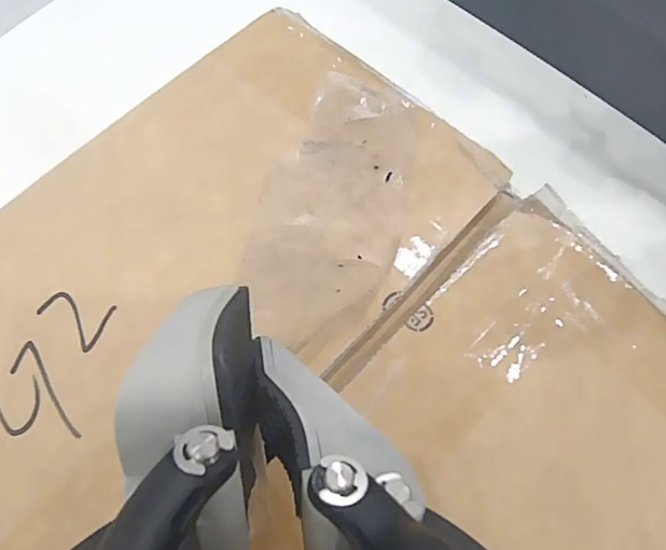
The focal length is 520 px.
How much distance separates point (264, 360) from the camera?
0.400 ft

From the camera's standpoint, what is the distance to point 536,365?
16.3cm

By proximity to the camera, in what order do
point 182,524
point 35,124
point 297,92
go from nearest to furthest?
point 182,524 < point 297,92 < point 35,124

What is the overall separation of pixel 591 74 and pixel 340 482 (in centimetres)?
80.3

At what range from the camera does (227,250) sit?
167 mm

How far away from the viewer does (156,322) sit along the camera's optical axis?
0.154 metres

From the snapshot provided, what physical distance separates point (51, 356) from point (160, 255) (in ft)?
0.150

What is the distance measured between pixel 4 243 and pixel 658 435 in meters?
0.216

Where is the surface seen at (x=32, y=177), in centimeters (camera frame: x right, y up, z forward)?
(-21.5, 7.1, 36.0)

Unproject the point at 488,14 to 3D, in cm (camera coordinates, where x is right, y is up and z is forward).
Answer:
(21.6, 36.2, 77.8)

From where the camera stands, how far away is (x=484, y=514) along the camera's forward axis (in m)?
0.142

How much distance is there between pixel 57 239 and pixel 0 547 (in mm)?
94

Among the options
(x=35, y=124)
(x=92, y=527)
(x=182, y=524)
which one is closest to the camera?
(x=182, y=524)

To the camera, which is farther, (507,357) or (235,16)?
(235,16)

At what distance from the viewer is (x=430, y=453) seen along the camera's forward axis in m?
0.148

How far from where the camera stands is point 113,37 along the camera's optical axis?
42.2 cm

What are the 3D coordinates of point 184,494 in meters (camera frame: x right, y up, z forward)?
(-0.024, -0.035, 0.078)

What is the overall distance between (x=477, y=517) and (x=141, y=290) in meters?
0.121

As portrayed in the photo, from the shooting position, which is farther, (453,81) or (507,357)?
(453,81)

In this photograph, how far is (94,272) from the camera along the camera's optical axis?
0.523 feet

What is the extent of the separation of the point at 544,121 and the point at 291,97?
30.0 cm

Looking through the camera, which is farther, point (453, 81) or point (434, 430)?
point (453, 81)

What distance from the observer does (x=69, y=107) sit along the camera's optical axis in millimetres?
389
